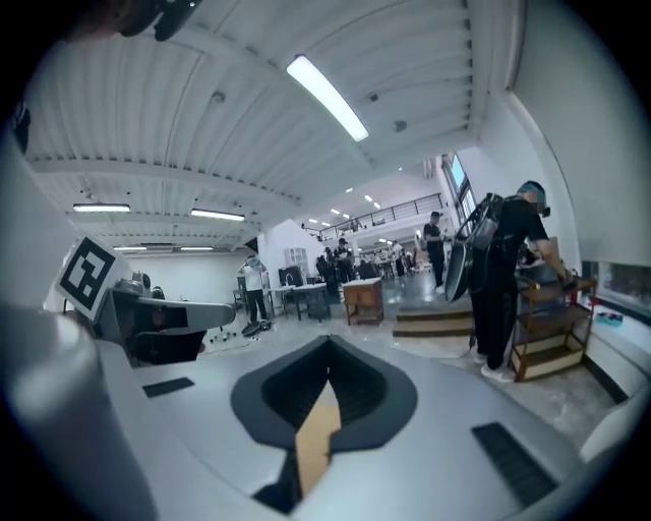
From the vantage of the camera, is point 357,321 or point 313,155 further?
point 357,321

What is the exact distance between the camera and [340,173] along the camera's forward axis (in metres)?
2.788

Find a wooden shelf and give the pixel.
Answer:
(549, 335)

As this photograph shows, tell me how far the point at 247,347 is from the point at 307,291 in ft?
5.145

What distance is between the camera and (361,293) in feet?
8.234

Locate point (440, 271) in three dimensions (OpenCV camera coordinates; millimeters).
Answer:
(2109, 185, 2518)

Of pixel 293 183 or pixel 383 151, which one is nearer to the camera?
pixel 383 151

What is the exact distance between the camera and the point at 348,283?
275.3 cm

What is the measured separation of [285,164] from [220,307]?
9.031 feet

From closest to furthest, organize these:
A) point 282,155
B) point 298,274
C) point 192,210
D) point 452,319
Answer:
point 452,319
point 282,155
point 192,210
point 298,274

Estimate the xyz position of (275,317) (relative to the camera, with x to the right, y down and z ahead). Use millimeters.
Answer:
(-1432, 1521, 3873)

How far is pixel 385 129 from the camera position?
174.1 cm

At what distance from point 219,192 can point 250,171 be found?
2.930 ft

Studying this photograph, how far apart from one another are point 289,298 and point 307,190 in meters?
2.882

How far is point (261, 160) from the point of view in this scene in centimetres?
202.4

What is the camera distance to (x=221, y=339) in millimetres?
2458

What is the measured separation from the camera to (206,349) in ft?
6.614

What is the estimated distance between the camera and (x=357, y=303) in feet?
8.407
